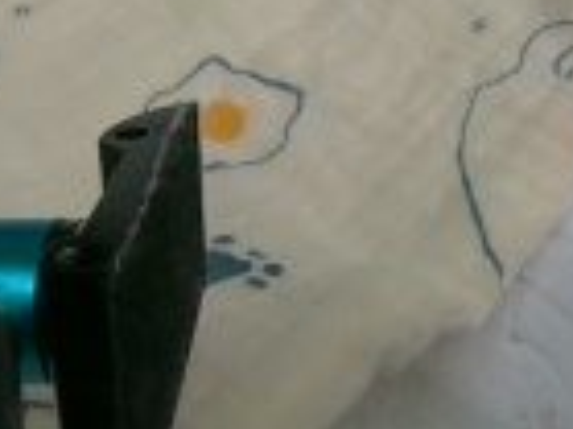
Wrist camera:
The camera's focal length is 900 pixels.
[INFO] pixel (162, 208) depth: 0.090 metres
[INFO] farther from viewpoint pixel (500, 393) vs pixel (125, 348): pixel (500, 393)
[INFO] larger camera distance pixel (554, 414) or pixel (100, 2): pixel (100, 2)
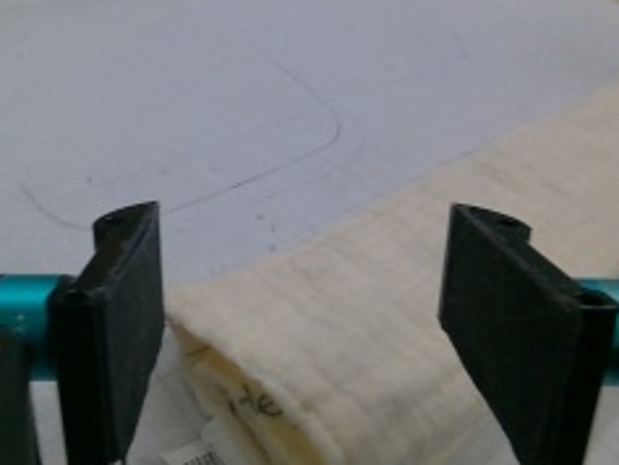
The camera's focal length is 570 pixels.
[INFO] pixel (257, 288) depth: 0.168 metres
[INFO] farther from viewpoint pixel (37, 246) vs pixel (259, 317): pixel (37, 246)
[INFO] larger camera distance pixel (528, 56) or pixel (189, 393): pixel (528, 56)
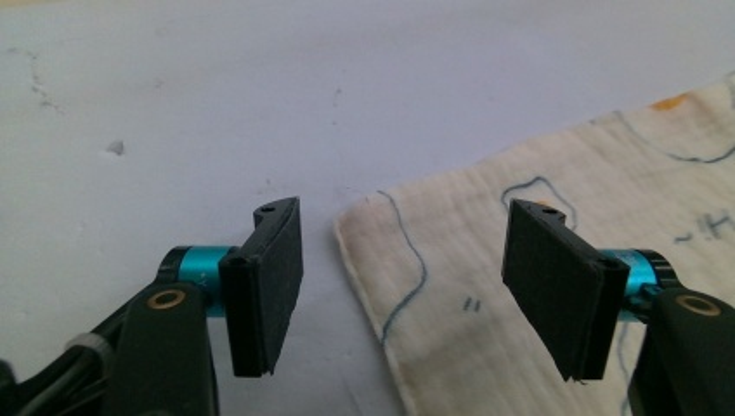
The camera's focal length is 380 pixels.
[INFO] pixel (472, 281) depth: 0.121 metres
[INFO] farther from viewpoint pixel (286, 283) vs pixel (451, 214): pixel (451, 214)
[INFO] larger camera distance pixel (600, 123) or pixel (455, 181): pixel (600, 123)
